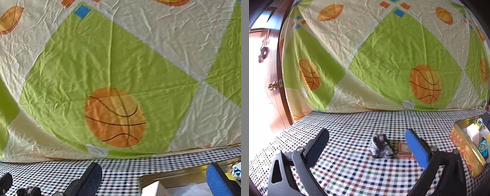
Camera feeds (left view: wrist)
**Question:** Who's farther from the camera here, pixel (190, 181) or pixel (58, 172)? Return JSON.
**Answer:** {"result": "pixel (58, 172)"}

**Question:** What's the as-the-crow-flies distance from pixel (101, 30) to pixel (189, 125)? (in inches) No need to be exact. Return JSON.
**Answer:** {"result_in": 14}

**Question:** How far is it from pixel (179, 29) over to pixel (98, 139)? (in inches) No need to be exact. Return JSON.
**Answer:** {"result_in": 15}

